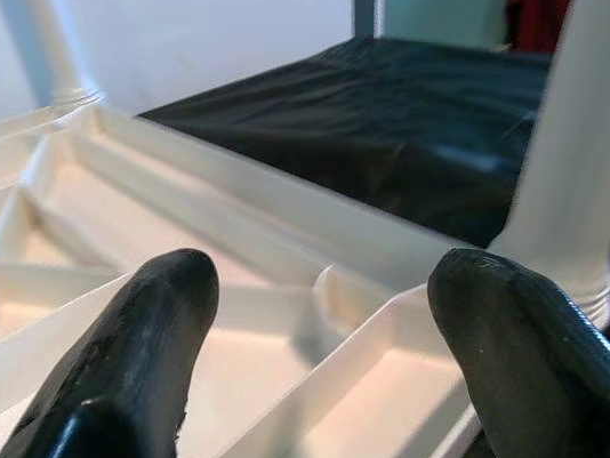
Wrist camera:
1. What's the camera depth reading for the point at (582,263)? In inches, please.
7.8in.
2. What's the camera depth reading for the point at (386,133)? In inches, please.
17.7in.
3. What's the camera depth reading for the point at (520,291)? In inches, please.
2.9in.
